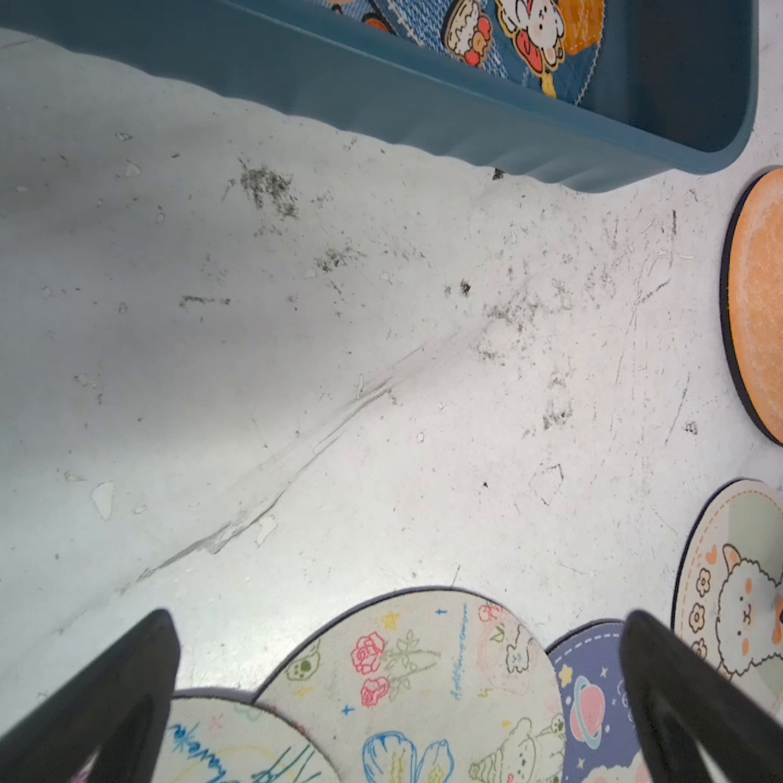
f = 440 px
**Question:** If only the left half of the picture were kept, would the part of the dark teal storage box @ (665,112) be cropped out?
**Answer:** yes

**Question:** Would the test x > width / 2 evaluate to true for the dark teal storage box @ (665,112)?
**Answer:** yes

